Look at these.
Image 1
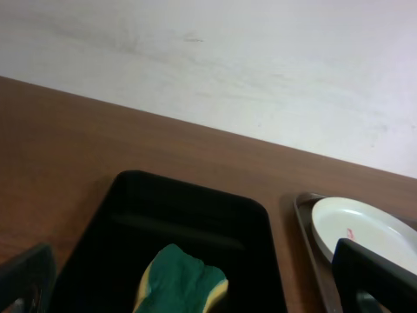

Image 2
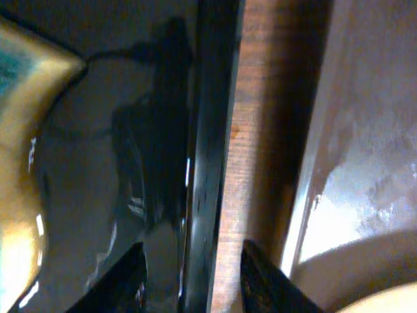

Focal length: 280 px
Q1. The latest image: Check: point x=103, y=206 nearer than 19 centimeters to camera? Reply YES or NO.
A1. YES

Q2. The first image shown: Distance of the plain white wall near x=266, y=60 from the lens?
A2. roughly 57.4 centimeters

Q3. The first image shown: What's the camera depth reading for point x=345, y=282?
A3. roughly 8.9 centimeters

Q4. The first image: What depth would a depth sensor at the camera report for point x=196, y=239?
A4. roughly 33.1 centimeters

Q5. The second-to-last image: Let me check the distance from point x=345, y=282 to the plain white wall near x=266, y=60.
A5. roughly 54.3 centimeters

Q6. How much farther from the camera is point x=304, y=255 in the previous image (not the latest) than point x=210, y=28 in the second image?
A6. 26.8 centimeters

